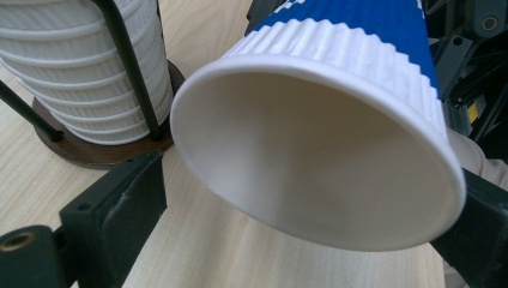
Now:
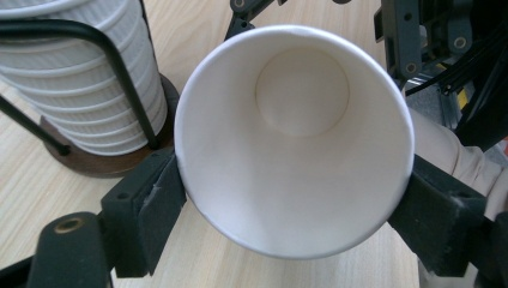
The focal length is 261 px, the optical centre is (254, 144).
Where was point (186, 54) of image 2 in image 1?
[196, 43]
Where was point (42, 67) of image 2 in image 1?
[27, 28]
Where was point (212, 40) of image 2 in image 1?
[225, 29]
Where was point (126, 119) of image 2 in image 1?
[126, 103]
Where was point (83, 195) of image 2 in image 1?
[74, 186]
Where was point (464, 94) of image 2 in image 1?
[474, 108]
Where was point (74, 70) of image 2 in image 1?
[67, 34]
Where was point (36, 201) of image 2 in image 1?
[20, 190]
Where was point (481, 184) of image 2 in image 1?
hidden
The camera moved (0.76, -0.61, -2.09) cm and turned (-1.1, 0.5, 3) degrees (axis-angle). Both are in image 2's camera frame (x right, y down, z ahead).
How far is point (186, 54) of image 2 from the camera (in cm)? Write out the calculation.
Match in image 1: (196, 43)
Lens distortion: small
Without the rotation = (196, 43) rotated by (1.1, -0.5, -3) degrees = (188, 40)
Shift in y = 40 − 54 = -14 px
Pixels from centre = 40 − 144 = -104 px
Depth = (focal length × move down − pixels from centre × move ahead) / shift = (261 × (-0.61) − (-104) × (-2.09)) / (-14) = (-159.21 − 217.36) / (-14) = -376.57 / (-14) = 26.9 cm
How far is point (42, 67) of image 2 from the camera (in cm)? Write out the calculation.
Match in image 1: (27, 28)
Lens distortion: small
Without the rotation = (27, 28) rotated by (1.1, -0.5, -3) degrees = (15, 33)
Shift in y = 33 − 67 = -34 px
Pixels from centre = 33 − 144 = -111 px
Depth = (focal length × move down − pixels from centre × move ahead) / shift = (261 × (-0.61) − (-111) × (-2.09)) / (-34) = (-159.21 − 231.99) / (-34) = -391.2 / (-34) = 11.5 cm
